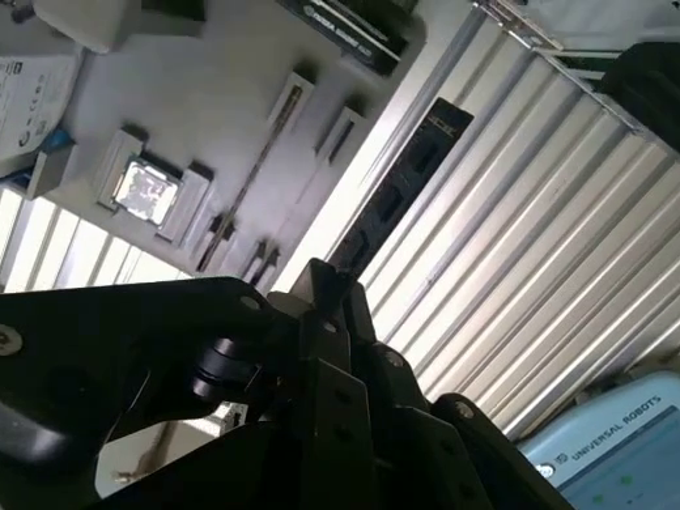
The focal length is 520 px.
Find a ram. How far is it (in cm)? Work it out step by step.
Location: (407, 177)
Opposite edges: (342, 267), (456, 107)
Apparent size = sqrt((456 - 342)^2 + (267 - 107)^2) = 196 px
True size ≈ 5.3 cm
Depth = focal length * true size / apparent size = 520 * 5.3 / 196 = 14.1 cm
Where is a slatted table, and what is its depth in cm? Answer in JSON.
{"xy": [570, 222], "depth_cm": 35.4}
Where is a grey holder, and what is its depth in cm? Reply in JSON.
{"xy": [186, 204], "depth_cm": 33.9}
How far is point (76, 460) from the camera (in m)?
0.07
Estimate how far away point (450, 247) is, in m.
0.37
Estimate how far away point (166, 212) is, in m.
0.34
